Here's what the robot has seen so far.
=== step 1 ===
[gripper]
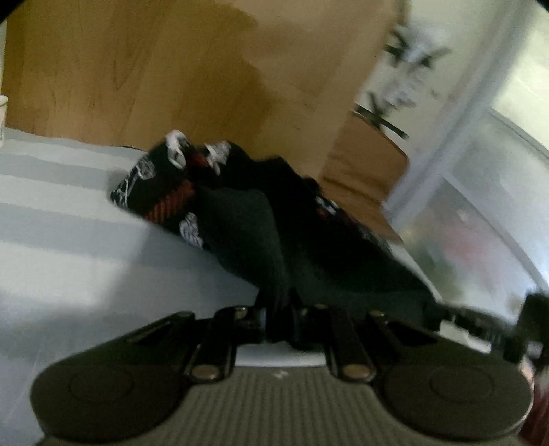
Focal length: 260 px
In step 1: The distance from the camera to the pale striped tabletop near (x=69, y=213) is 26.1 centimeters.
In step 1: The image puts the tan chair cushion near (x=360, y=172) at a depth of 67.9 centimeters.
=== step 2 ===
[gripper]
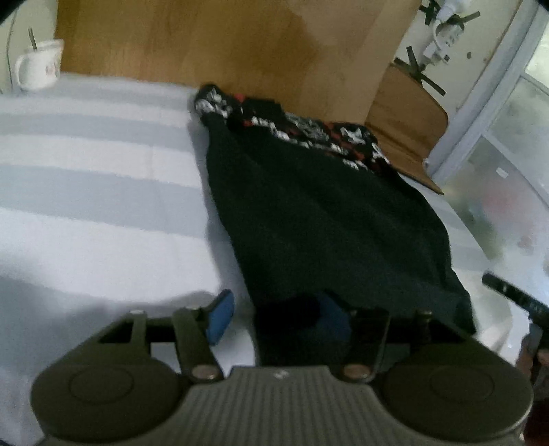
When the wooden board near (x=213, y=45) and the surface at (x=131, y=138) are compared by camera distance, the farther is the wooden board near (x=213, y=45).
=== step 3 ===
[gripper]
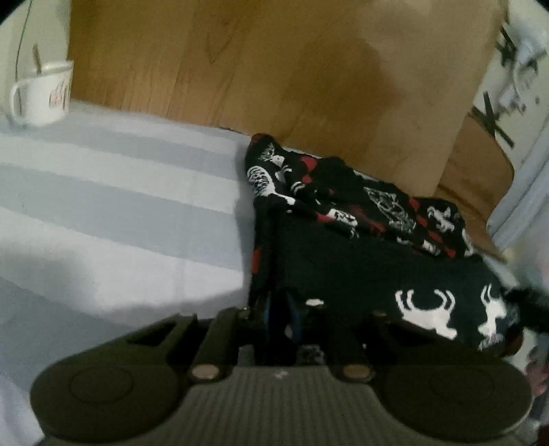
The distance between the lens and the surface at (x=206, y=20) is 26.4 centimeters.
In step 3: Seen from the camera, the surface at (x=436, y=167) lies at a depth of 46.4 centimeters.
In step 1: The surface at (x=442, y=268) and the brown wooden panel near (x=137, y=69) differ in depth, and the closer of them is the brown wooden panel near (x=137, y=69).
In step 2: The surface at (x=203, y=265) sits 20.0 centimeters from the camera.
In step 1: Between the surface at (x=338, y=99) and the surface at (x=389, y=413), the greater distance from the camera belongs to the surface at (x=338, y=99).
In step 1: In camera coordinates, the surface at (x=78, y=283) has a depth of 21.4 centimeters.
